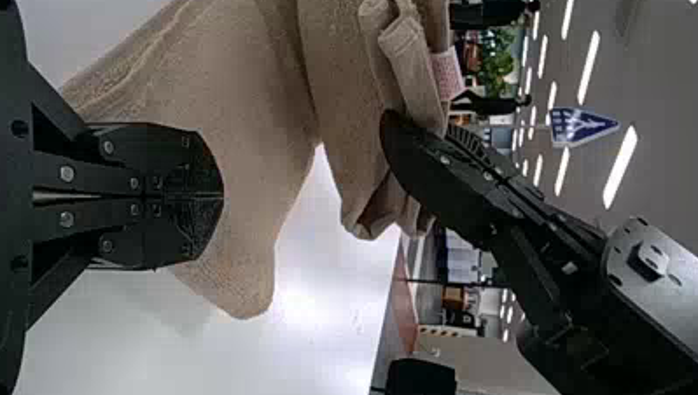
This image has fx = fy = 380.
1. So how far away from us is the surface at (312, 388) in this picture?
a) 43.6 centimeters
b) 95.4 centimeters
a
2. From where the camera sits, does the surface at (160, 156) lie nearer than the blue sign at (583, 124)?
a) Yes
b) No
a
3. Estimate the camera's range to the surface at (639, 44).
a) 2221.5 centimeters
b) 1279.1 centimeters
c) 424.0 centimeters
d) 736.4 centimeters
c
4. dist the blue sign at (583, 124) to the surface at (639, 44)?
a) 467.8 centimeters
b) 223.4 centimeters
b
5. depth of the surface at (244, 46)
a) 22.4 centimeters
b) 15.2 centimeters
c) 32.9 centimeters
a
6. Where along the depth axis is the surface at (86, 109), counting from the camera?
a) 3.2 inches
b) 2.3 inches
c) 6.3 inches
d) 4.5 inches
c
